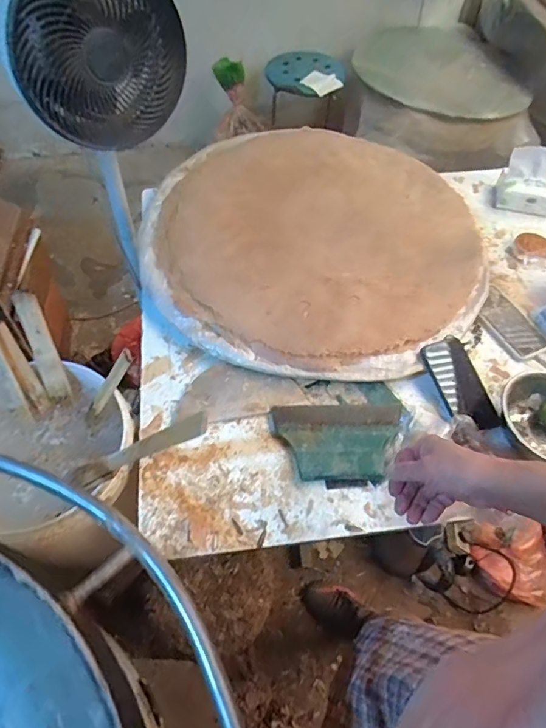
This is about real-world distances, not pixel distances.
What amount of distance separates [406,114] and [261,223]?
1156mm

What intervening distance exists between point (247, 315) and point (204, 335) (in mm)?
81

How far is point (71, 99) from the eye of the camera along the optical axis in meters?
0.78

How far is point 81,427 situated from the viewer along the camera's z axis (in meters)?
0.77

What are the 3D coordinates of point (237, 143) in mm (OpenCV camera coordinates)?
(-81, -505, 1084)

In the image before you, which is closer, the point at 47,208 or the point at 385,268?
the point at 385,268

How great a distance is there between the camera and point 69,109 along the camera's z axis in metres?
0.78

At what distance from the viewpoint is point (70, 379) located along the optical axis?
31.28 inches

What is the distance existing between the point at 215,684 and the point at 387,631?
409mm

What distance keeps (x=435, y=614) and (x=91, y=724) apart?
1.07 metres

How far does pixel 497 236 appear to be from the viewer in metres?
1.02

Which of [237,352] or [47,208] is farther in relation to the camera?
[47,208]

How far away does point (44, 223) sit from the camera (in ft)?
6.41

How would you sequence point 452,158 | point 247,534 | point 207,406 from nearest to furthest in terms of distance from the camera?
1. point 247,534
2. point 207,406
3. point 452,158

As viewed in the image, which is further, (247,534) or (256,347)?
(256,347)

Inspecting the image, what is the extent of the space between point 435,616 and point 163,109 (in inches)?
52.44

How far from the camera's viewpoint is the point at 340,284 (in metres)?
0.86

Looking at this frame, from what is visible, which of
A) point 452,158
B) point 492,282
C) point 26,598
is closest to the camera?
point 26,598

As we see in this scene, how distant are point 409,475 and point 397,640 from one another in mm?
333

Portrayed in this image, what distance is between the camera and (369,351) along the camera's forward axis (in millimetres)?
790

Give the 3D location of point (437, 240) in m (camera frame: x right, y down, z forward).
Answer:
(0.323, -0.242, 0.931)

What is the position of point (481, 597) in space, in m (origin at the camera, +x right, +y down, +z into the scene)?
(0.540, 0.605, 1.231)

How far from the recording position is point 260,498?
68.2 centimetres
